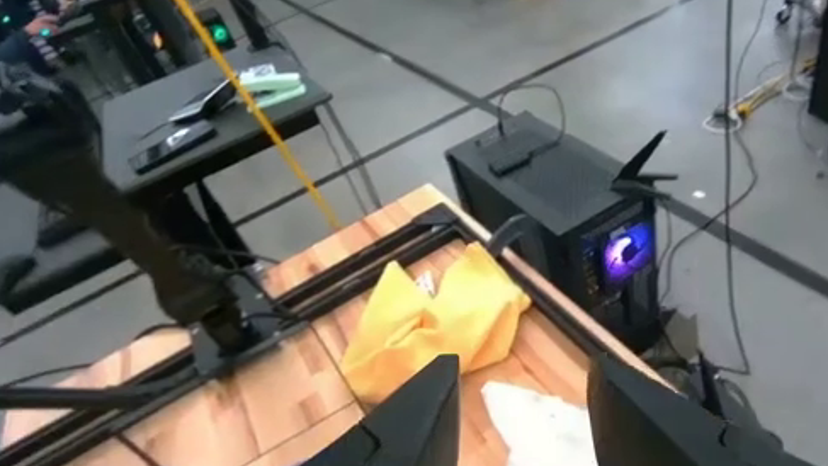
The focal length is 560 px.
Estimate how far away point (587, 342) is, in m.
0.66
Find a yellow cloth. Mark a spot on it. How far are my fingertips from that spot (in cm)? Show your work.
Where the fingertips would meet: at (533, 377), depth ≈ 10.9 cm
Yellow cloth: at (425, 318), depth ≈ 67.1 cm
Ahead = object depth - fingertip depth = 67.1 - 10.9 = 56.2 cm
Right of the fingertips ≈ -7.5 cm
Down from the fingertips ≈ 2.5 cm
Straight-line distance = √(ahead² + right² + down²) = √(56.2² + (-7.5)² + 2.5²) = 56.8 cm
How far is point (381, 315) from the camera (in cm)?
72.9
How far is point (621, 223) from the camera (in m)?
1.18
